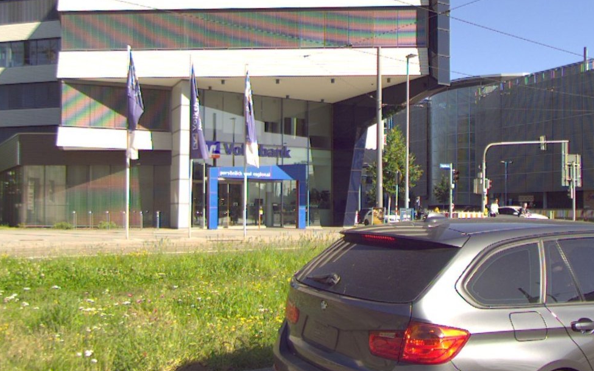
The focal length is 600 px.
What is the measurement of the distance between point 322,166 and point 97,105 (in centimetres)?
1534

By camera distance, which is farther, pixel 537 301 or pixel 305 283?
pixel 537 301

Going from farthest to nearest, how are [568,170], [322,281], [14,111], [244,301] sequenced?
1. [14,111]
2. [568,170]
3. [244,301]
4. [322,281]

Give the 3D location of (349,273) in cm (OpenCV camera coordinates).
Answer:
(27, 43, 303)

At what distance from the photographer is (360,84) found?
36610mm

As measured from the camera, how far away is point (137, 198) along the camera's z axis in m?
37.2

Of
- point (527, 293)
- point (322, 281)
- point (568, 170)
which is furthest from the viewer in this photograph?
point (568, 170)

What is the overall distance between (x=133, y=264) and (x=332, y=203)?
31.2 metres

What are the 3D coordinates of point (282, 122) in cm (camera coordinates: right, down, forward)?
(-106, -449, 4519)

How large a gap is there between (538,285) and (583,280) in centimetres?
66

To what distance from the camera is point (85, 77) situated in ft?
115

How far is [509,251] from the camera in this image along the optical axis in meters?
3.34

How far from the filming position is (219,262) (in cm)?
1143

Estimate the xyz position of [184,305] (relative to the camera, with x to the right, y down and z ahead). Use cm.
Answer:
(-130, 135, 706)

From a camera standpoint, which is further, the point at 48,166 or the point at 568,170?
the point at 568,170

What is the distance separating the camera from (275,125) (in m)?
40.3

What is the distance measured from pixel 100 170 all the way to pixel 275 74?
12.4m

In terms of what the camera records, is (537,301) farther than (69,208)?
No

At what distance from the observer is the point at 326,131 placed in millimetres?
41876

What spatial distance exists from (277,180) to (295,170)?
297 inches

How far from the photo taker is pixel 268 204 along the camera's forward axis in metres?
41.3

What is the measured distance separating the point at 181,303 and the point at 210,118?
31.4 m

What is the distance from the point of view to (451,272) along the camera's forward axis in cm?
327
